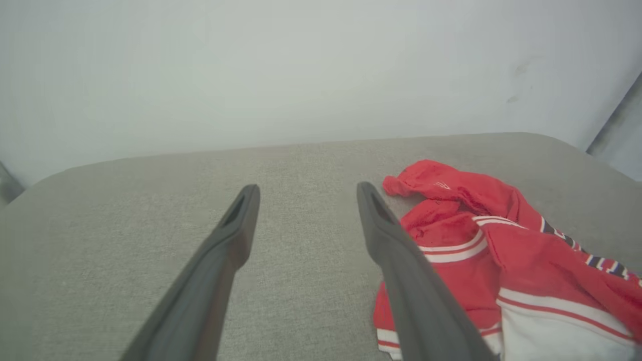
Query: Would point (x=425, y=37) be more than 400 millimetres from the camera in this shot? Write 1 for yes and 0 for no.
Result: 1
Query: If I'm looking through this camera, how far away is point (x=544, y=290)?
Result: 18.3 centimetres
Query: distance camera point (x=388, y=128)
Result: 68.9 centimetres
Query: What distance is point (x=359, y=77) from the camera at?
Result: 59.2 centimetres
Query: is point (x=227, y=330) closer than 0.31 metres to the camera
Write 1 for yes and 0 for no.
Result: 1
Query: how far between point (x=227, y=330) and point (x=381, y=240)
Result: 19.5 centimetres
